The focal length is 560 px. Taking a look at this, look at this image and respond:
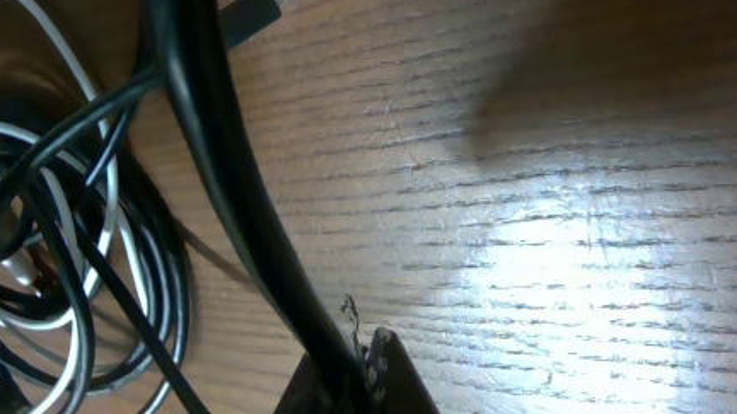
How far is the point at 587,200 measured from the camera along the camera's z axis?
0.12 m

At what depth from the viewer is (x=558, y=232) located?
122mm

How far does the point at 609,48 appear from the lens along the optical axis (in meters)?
0.10

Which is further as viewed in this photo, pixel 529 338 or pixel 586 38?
pixel 529 338

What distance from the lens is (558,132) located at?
0.11 meters

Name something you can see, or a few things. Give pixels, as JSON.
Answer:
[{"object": "cables", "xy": [28, 275]}]

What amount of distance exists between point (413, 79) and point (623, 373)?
8.3 centimetres

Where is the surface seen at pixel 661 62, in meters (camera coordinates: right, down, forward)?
(0.053, -0.026, 0.100)

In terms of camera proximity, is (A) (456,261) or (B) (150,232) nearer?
(A) (456,261)

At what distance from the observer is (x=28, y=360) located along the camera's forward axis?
0.25 m

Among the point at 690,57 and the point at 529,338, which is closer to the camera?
the point at 690,57

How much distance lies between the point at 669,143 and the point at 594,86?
1.8 cm

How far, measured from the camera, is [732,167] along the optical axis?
0.10 metres

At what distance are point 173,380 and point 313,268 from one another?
66 millimetres

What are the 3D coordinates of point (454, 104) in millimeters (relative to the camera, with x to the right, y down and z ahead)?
(18, -22, 120)

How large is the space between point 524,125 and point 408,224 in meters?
0.04

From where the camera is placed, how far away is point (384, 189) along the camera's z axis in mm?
136

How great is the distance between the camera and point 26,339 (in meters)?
0.24
